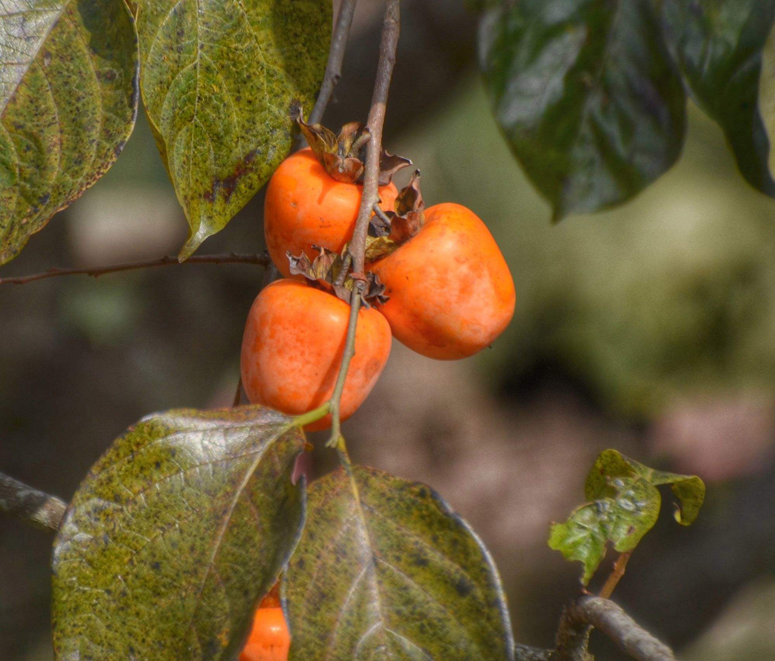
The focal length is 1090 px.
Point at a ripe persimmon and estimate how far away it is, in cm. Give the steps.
Location: (446, 286)
Endpoints: (445, 359), (449, 204)
Apparent size = √((449 - 445)² + (359 - 204)²) = 155 px
Actual size ≈ 6.2 cm
Distance from the camera = focal length × actual size / apparent size = 1090 × 6.2 / 155 = 43.6 cm
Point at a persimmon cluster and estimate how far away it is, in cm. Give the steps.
Location: (396, 285)
Endpoints: (243, 378), (457, 204)
Apparent size = √((457 - 243)² + (378 - 204)²) = 276 px
Actual size ≈ 10.9 cm
Distance from the camera = focal length × actual size / apparent size = 1090 × 10.9 / 276 = 43.0 cm
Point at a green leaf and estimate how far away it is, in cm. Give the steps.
Location: (620, 509)
Endpoints: (551, 547), (696, 476)
Apparent size = √((696 - 551)² + (547 - 476)²) = 161 px
Actual size ≈ 6.5 cm
Distance from the camera = focal length × actual size / apparent size = 1090 × 6.5 / 161 = 44.0 cm
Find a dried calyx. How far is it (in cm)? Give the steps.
Location: (347, 151)
Endpoints: (296, 121), (395, 172)
Apparent size = √((395 - 296)² + (172 - 121)²) = 111 px
Actual size ≈ 4.5 cm
Distance from the camera = focal length × actual size / apparent size = 1090 × 4.5 / 111 = 44.2 cm
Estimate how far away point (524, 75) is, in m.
0.50
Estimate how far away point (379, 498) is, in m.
0.38
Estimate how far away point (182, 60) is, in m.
0.40
